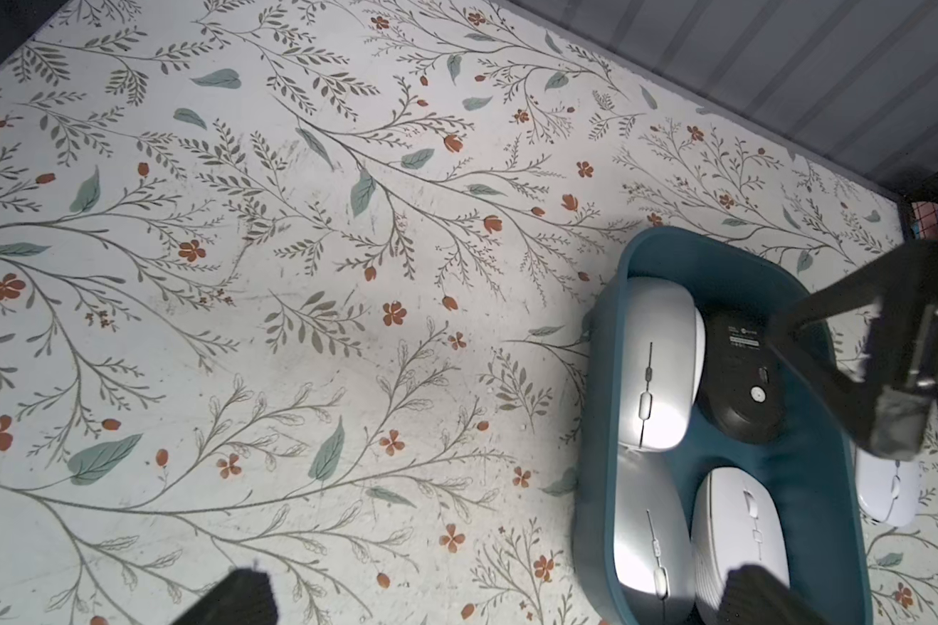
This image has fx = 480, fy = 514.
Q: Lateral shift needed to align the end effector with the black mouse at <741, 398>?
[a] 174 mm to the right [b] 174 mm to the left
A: [a] 174 mm to the right
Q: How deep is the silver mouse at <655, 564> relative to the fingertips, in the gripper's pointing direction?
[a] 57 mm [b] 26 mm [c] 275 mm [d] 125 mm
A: [d] 125 mm
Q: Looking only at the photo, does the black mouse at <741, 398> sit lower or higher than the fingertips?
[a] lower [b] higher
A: [b] higher
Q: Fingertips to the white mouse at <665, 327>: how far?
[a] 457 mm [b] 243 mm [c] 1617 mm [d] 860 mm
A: [b] 243 mm
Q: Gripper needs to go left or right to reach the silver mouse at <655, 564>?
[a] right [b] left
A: [a] right
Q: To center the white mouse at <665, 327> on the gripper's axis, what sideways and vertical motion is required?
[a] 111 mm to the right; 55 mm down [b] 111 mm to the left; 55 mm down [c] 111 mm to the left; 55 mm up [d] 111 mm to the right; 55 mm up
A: [a] 111 mm to the right; 55 mm down
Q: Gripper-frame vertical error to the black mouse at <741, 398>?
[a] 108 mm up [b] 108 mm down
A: [b] 108 mm down
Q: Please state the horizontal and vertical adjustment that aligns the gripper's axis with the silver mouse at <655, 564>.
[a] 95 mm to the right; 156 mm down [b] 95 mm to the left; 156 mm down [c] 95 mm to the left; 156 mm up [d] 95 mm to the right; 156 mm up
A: [a] 95 mm to the right; 156 mm down
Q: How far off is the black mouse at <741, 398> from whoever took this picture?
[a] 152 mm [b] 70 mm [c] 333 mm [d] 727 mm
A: [c] 333 mm
